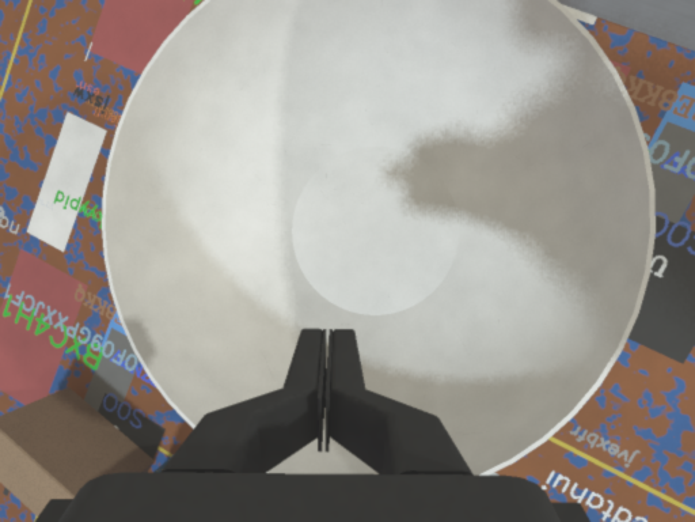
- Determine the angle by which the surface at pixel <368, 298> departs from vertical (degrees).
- 90 deg
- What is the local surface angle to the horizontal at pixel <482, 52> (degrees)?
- 63 deg
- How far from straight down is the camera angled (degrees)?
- 11 deg
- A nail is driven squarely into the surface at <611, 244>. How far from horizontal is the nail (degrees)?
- 9 deg
